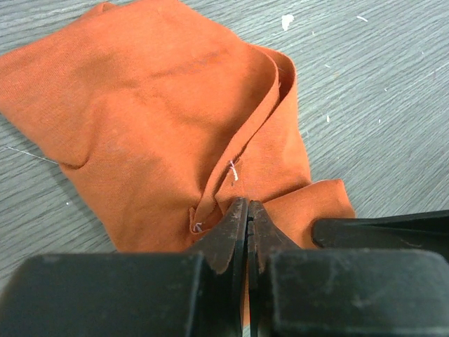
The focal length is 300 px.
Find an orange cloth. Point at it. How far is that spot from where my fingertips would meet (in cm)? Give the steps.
Where the fingertips would meet: at (245, 206), depth: about 14.9 cm
Orange cloth: at (149, 100), depth: about 13.7 cm
Forward = object depth - fingertip depth = 13.7 - 14.9 = -1.2 cm
Right of the fingertips: about -4.4 cm
Down from the fingertips: about -5.0 cm
Total distance = sqrt(forward^2 + right^2 + down^2) = sqrt((-1.2)^2 + (-4.4)^2 + (-5.0)^2) = 6.8 cm
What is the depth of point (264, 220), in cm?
11.3
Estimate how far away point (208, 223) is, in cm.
14.5
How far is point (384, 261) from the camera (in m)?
0.034
